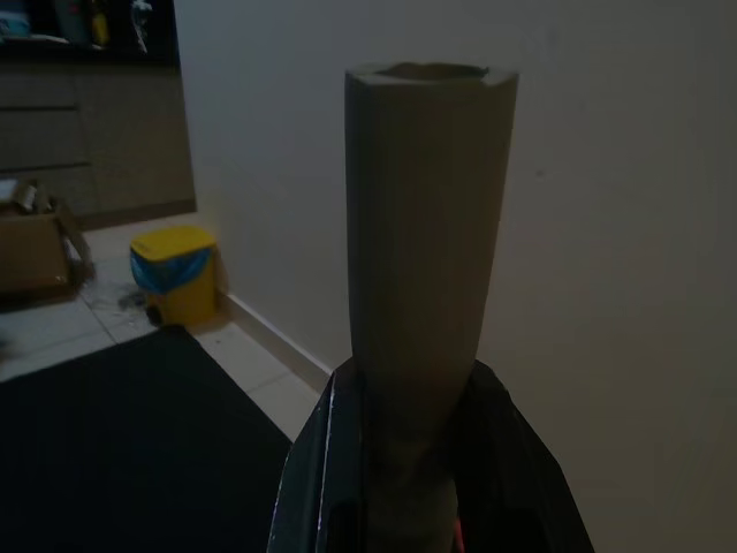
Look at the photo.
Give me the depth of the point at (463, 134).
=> Around 6.2 centimeters
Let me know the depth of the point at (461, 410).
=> Around 8.5 centimeters
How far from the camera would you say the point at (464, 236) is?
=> Around 6.8 centimeters
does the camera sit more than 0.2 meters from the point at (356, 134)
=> No
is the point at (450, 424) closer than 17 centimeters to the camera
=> Yes
